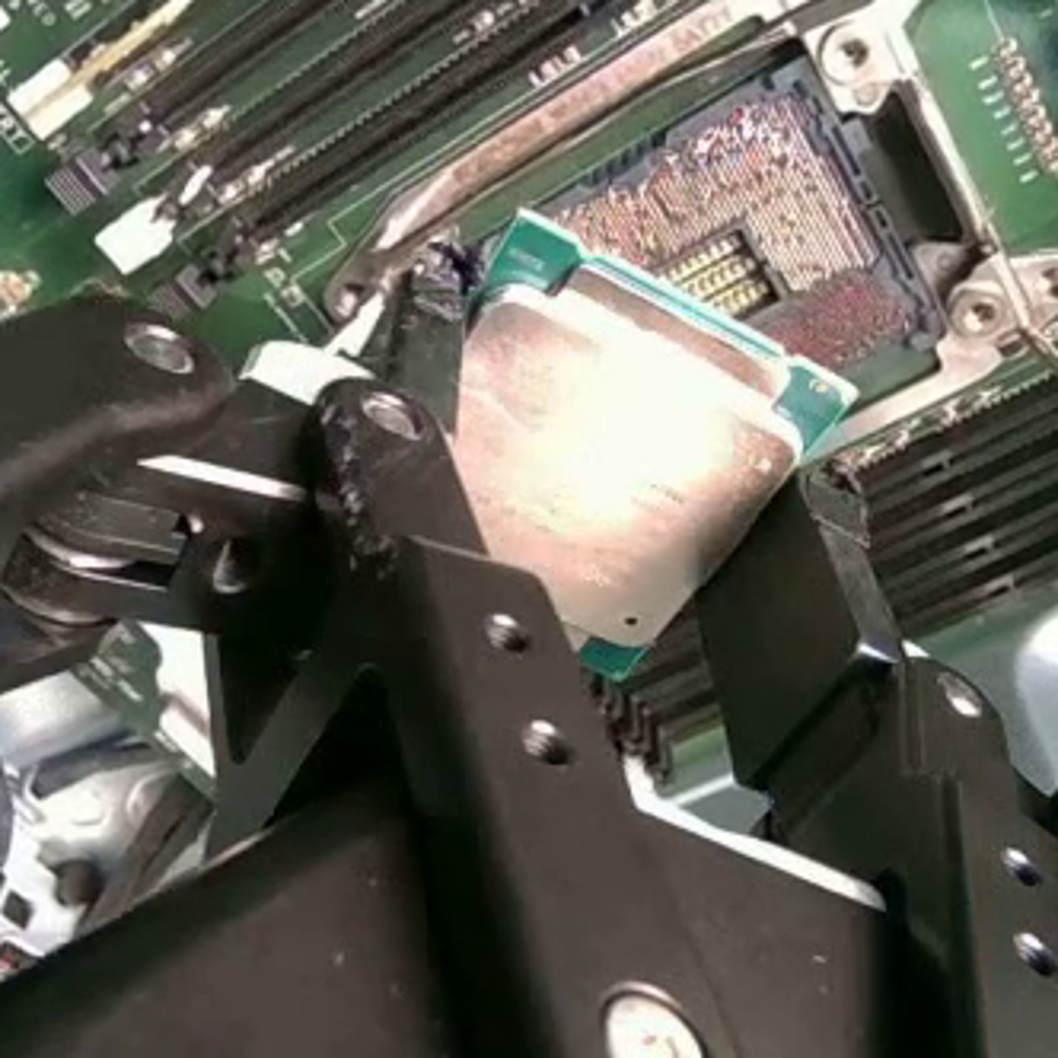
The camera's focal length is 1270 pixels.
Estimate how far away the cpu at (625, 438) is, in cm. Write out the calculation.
Physical size ≈ 4.4 cm
Edge pixels: (468, 297), (739, 540)
Size in the image = √((739 − 468)² + (540 − 297)²) = 364 px
Distance from the camera = focal length × physical size / size in the image = 1270 × 4.4 / 364 = 15.4 cm
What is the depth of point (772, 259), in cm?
19.1
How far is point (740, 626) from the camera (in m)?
0.148
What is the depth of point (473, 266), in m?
0.146
